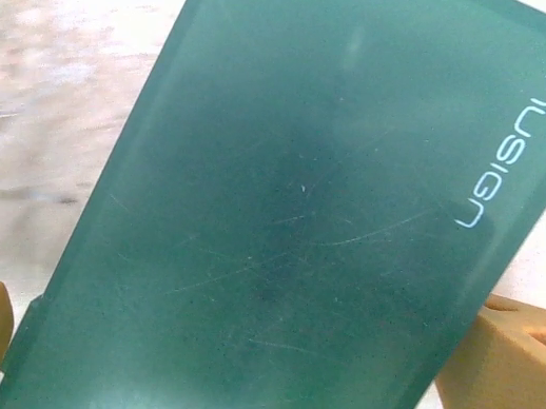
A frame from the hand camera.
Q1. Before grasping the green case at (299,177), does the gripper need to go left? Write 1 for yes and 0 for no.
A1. 0

